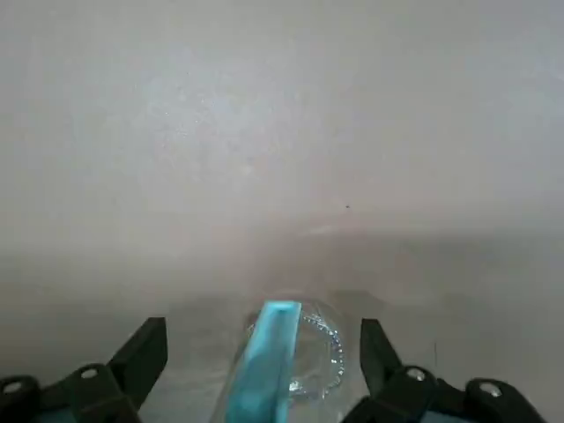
Please compare the surface at (548, 68) and the surface at (384, 352) and say which is nearer to the camera.
(A) the surface at (384, 352)
(B) the surface at (548, 68)
(A) the surface at (384, 352)
Depth of the surface at (118, 168) from the viewer?
(A) 12.1 centimeters
(B) 25.9 centimeters
(B) 25.9 centimeters
By what amount is the surface at (68, 127) deeper than the surface at (378, 361)?
(A) 15.1 centimeters
(B) 29.5 centimeters
(A) 15.1 centimeters
